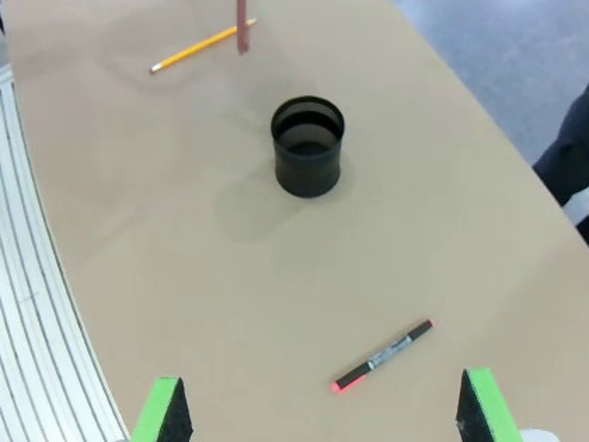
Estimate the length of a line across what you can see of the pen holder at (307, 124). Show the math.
Real size: about 12.0 cm
Opposite edges: (307, 97), (307, 197)
Apparent size = 197 - 97 = 100 px
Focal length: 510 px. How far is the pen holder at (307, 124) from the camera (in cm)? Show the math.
Depth = focal length * real size / apparent size = 510 * 12.0 / 100 = 61.2 cm
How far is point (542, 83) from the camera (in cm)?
188.7
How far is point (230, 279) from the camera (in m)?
0.59
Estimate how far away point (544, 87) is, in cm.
187.9
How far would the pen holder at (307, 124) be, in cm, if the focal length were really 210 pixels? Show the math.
Depth = focal length * real size / apparent size = 210 * 12.0 / 100 = 25.2 cm
